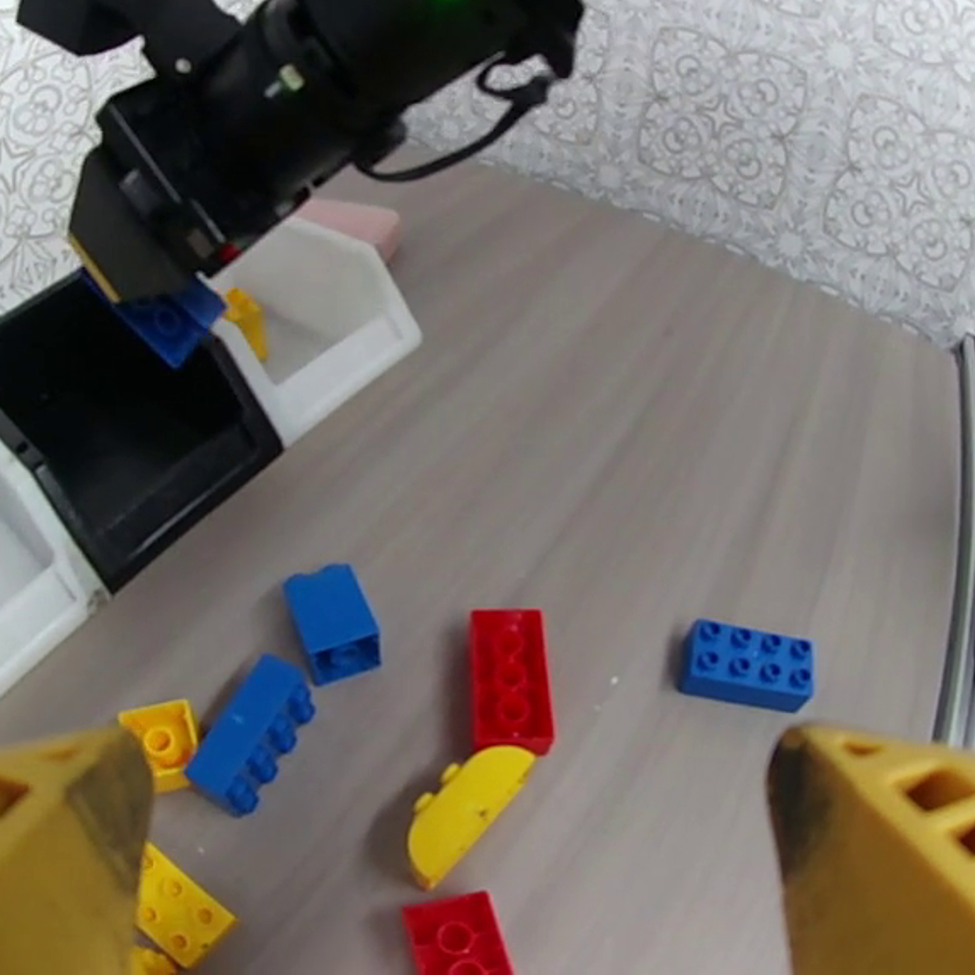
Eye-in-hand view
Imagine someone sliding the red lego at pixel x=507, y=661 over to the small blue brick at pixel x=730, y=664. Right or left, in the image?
right
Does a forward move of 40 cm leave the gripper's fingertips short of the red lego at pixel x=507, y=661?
no
